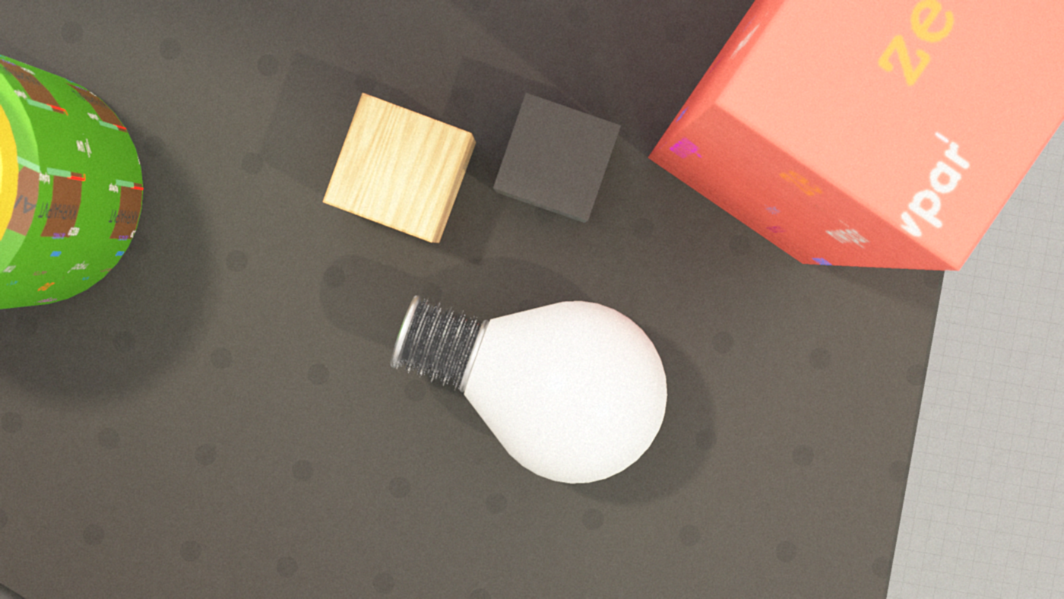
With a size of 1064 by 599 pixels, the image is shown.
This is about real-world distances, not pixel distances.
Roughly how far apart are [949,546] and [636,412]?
78.5cm

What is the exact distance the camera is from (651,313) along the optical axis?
1.566 feet

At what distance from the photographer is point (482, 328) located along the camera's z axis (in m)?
0.440

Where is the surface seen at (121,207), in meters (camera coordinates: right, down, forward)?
(-0.135, -0.030, 0.448)

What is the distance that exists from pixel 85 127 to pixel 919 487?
864mm

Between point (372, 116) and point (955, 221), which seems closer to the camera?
point (955, 221)

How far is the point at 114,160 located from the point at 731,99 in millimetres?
227

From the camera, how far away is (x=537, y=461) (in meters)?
0.432

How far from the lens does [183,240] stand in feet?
1.564

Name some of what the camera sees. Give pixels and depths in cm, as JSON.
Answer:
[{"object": "bulb", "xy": [549, 382], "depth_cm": 42.1}]

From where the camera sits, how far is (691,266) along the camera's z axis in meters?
0.477

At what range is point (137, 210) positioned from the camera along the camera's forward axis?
0.466 metres

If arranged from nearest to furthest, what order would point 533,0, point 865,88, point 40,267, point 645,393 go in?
point 865,88
point 40,267
point 645,393
point 533,0

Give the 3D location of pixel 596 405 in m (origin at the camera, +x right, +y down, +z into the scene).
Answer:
(0.020, 0.033, 0.420)

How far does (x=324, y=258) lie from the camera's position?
47.7 centimetres

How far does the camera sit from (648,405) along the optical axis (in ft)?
1.409

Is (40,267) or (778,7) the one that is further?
(40,267)

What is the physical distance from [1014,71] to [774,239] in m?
0.170
